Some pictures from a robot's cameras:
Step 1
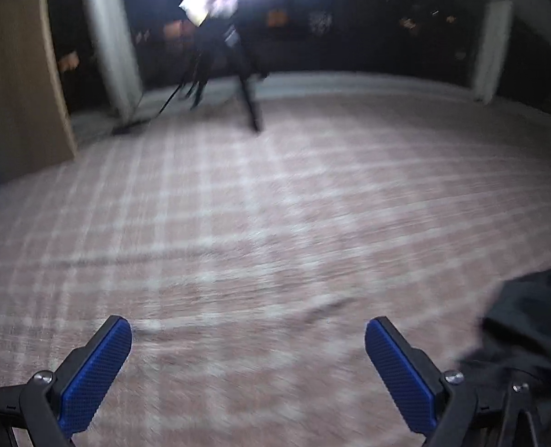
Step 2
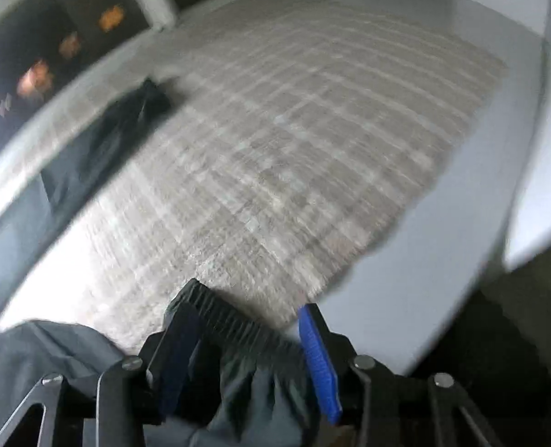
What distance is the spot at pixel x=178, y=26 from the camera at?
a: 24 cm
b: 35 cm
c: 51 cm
c: 51 cm

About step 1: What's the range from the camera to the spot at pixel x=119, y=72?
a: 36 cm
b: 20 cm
a: 36 cm

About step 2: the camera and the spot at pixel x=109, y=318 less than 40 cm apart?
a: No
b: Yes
b: Yes

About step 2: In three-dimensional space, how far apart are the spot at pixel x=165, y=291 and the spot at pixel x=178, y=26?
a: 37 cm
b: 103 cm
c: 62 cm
c: 62 cm

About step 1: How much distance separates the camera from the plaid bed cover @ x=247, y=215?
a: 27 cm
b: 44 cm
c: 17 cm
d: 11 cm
a: 27 cm

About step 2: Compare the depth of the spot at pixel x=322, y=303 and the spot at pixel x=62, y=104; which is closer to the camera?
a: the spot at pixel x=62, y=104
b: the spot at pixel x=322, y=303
b: the spot at pixel x=322, y=303

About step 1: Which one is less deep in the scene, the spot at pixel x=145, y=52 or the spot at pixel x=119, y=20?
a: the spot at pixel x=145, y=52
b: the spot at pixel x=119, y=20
b: the spot at pixel x=119, y=20

